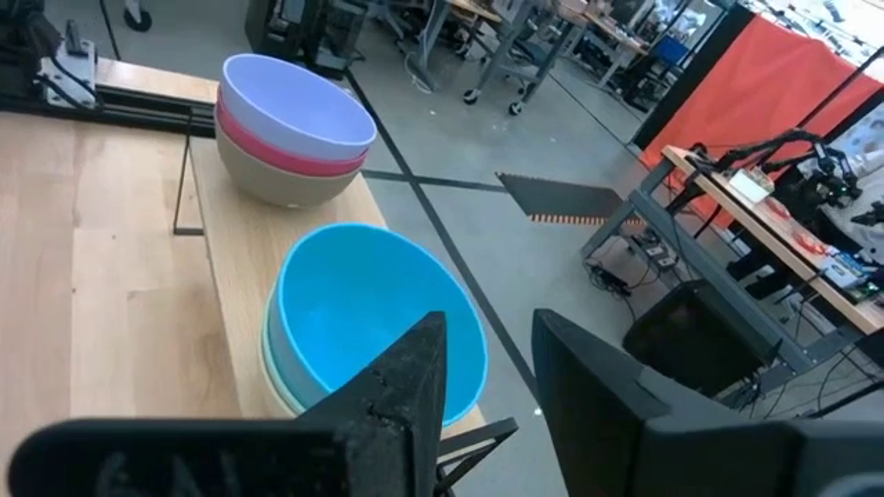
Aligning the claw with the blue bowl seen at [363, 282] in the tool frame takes 7.0 centimetres to the left and 8.3 centimetres down.
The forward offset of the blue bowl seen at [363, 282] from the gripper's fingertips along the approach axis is 21.1 centimetres.
